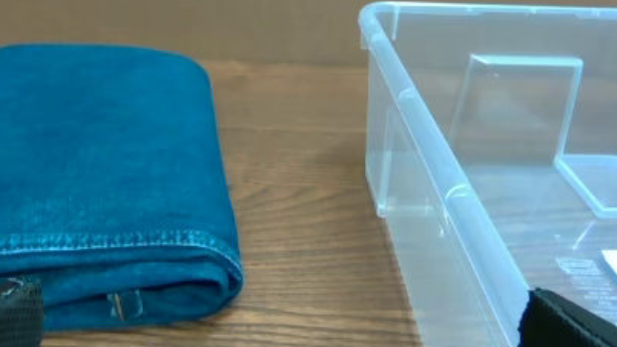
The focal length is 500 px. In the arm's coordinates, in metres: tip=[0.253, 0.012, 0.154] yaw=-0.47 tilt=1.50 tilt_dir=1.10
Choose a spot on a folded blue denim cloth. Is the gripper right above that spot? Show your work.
Folded blue denim cloth: at (65, 183)
Going straight down, the gripper lands: below the image
Offset right in the image ≈ -0.126 m
Offset up in the image ≈ 0.179 m
Image right, in the arm's axes = (cos(yaw), sin(yaw)) = (cos(-0.47), sin(-0.47)) = (0.892, -0.453)
Image up, in the arm's axes = (-sin(yaw), cos(yaw)) = (0.453, 0.892)
Move = offset right * image right + offset up * image up = -0.126 * (0.892, -0.453) + 0.179 * (0.453, 0.892) = (-0.031, 0.217) m
Goal = tip + move = (0.253, 0.012) + (-0.031, 0.217) = (0.222, 0.229) m
Distance to move = sqrt((-0.031)^2 + 0.217^2) = 0.219 m
Lined up (within 0.02 m)? 0.219 >= 0.02, so no
